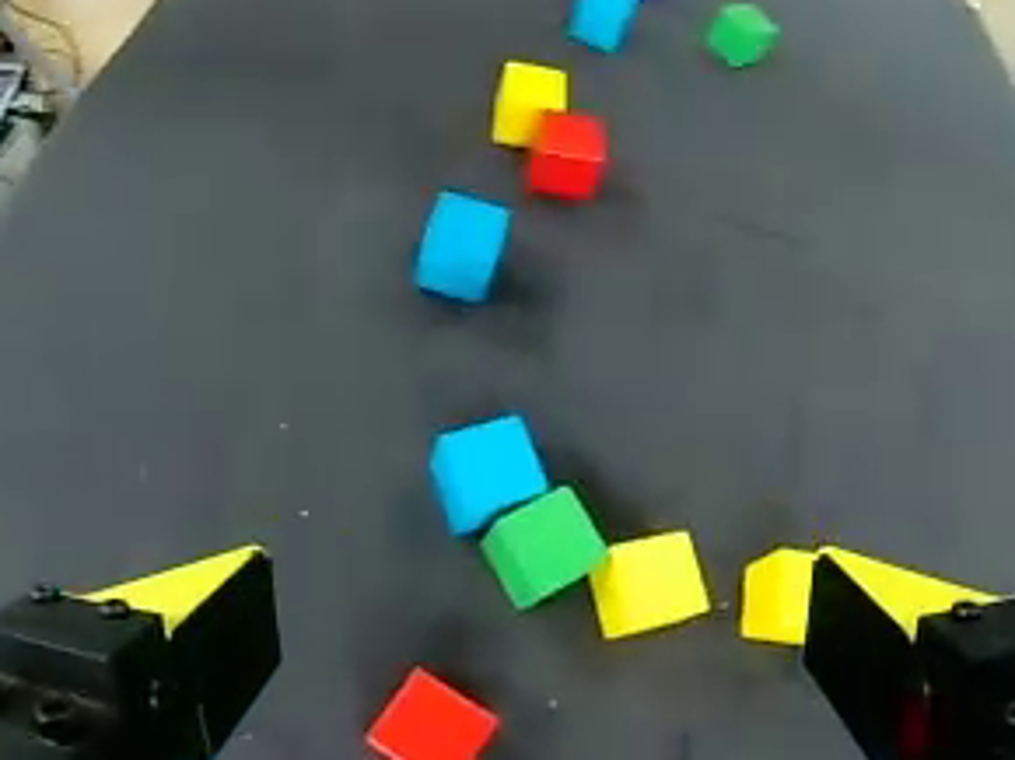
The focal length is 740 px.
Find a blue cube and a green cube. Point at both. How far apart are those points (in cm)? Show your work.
Blue cube: at (488, 467), depth ≈ 24.4 cm
Green cube: at (540, 551), depth ≈ 23.1 cm
Gap across the image ≈ 3.1 cm
Depth gap = 24.4 - 23.1 = 1.3 cm
Distance = √(gap across the image² + depth gap²) = √(3.1² + 1.3²) = 3.4 cm
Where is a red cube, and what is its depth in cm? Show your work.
Pixel: (572, 141)
Opposite edges: (559, 198), (576, 112)
Apparent size = √((576 - 559)² + (198 - 112)²) = 88 px
Real size ≈ 4.2 cm
Distance = focal length · real size / apparent size = 740 · 4.2 / 88 = 35.3 cm
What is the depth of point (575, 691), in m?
0.24
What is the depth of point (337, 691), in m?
0.21
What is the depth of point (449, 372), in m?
0.29
